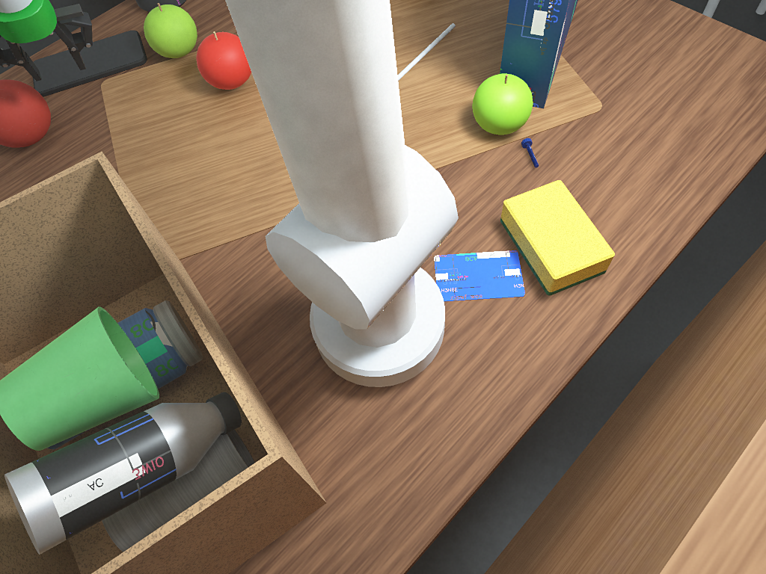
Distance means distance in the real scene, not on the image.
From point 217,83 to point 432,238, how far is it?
0.441 metres

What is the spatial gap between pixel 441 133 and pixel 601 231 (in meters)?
0.215

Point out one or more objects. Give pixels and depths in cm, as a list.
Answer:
- card (479, 276): 58.1 cm
- bolt (528, 145): 65.1 cm

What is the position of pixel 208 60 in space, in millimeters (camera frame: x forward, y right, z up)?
(690, -209, 272)

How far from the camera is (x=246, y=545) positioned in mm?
435

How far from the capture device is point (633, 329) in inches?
55.77

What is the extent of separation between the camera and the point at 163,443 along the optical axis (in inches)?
15.27

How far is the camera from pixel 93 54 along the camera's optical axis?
2.568ft

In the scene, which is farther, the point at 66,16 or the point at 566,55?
the point at 566,55

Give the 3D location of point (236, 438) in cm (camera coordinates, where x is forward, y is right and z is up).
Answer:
(50.6, -12.8, -13.3)

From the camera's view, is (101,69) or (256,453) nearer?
(256,453)

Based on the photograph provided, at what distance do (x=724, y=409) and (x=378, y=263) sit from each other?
0.689ft

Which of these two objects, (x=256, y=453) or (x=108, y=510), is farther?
(x=256, y=453)

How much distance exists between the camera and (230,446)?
444 millimetres

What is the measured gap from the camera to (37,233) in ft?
1.581

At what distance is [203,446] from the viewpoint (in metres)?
0.410

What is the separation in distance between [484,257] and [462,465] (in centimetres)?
21.1

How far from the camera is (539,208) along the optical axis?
1.884 feet
